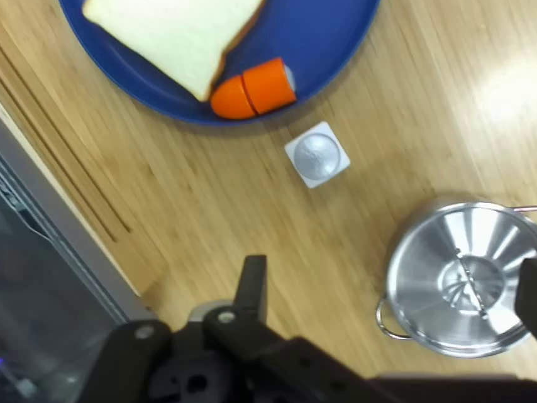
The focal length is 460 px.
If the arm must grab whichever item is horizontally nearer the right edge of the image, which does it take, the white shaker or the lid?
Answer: The lid
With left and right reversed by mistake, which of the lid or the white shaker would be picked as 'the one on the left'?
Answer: The lid
